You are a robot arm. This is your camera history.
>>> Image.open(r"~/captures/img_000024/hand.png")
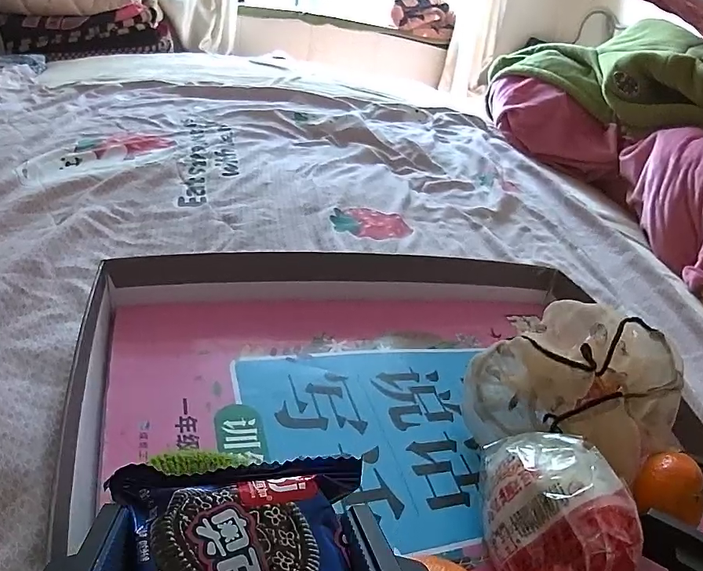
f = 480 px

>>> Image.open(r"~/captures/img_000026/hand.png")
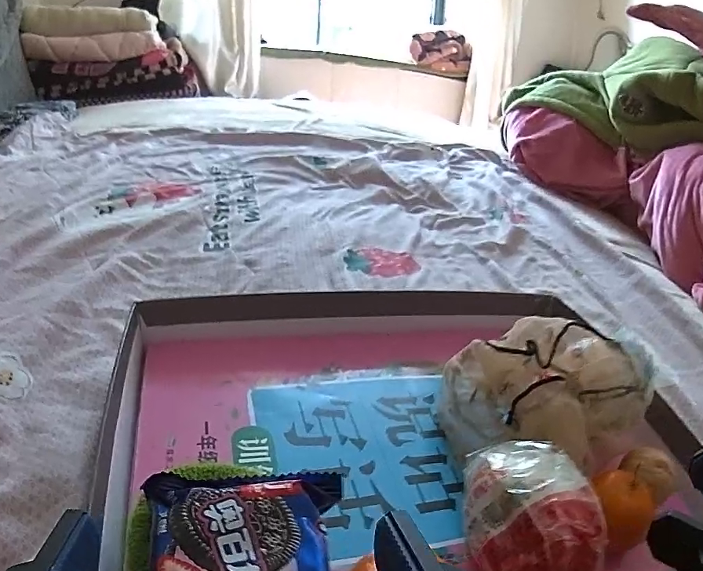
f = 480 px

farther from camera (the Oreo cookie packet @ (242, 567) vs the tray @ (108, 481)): tray
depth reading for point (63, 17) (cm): 135.8
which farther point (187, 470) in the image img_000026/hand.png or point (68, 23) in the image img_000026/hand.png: point (68, 23) in the image img_000026/hand.png
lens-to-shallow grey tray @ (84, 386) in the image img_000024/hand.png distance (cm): 16.2
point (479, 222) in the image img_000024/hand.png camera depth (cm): 47.3
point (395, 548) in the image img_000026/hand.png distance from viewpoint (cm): 9.4
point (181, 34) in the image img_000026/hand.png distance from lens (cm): 216.3
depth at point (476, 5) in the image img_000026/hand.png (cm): 274.5
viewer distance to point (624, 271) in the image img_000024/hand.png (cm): 47.6
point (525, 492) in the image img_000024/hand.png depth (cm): 13.7
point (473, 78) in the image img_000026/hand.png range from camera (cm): 285.2
